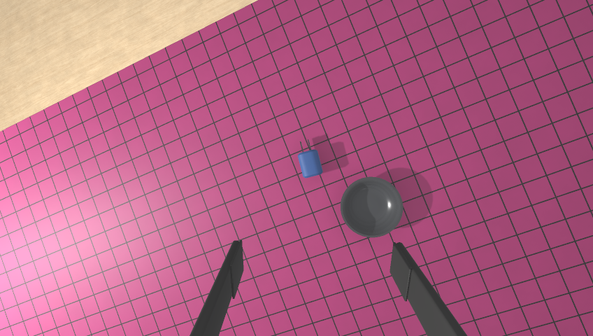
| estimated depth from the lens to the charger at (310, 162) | 38.3cm |
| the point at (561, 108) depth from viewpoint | 36.1cm |
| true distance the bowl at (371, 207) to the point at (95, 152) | 50.3cm |
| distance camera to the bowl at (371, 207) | 39.5cm |
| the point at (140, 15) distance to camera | 125.9cm |
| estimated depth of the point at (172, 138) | 44.3cm |
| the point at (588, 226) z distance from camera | 35.9cm |
